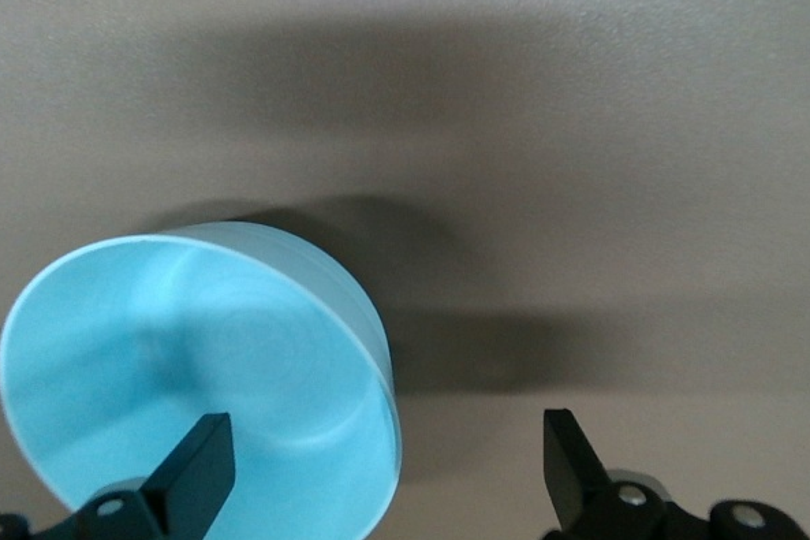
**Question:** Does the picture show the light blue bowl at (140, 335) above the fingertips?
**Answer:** yes

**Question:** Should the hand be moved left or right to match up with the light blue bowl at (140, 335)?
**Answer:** left

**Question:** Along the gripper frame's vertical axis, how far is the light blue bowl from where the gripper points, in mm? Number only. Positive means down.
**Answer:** -19

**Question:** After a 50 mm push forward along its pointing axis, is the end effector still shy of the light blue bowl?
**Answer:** no

